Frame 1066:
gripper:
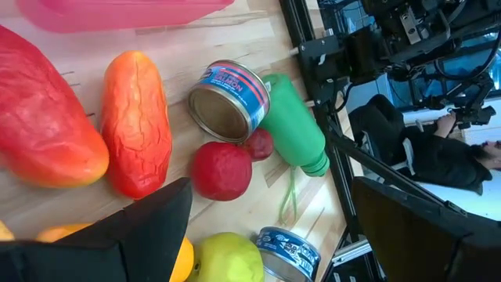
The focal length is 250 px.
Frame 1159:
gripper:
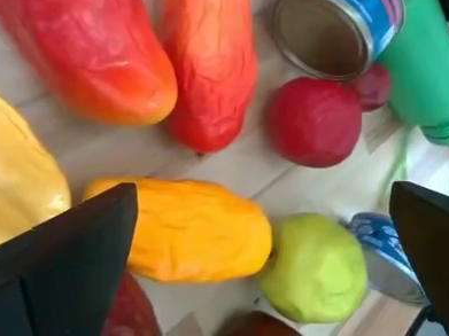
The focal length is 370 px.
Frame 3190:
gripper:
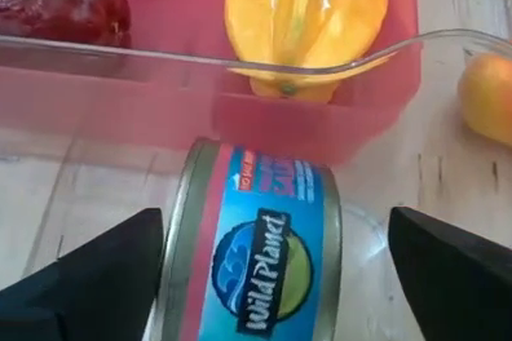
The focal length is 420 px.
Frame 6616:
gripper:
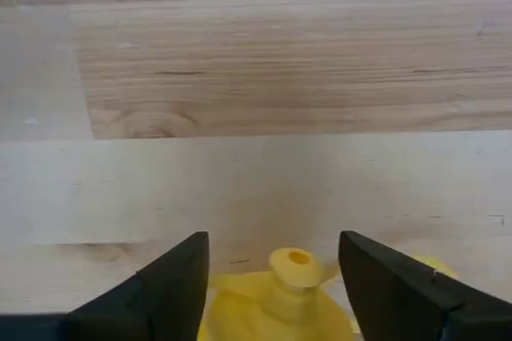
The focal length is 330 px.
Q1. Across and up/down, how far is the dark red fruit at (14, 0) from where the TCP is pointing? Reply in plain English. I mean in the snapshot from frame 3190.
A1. 4 in to the left and 2 in up, then it's aligned.

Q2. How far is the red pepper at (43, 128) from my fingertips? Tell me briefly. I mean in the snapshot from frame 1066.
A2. 6 in from the fingertips.

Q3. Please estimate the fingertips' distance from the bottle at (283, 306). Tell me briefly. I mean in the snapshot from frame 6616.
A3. About 1 in.

